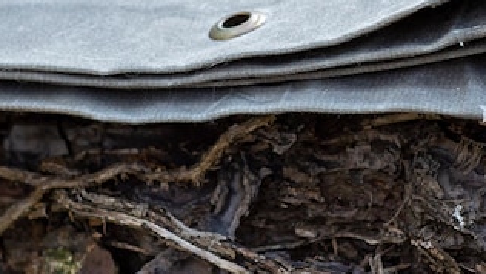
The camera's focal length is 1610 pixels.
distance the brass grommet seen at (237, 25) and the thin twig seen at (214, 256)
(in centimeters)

6.7 centimeters

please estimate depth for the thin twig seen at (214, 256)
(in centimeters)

46.0 centimeters

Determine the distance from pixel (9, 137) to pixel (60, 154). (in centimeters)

1.8 centimeters

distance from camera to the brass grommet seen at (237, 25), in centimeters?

45.3 centimeters

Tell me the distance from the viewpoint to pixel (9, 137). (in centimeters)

48.8 centimeters

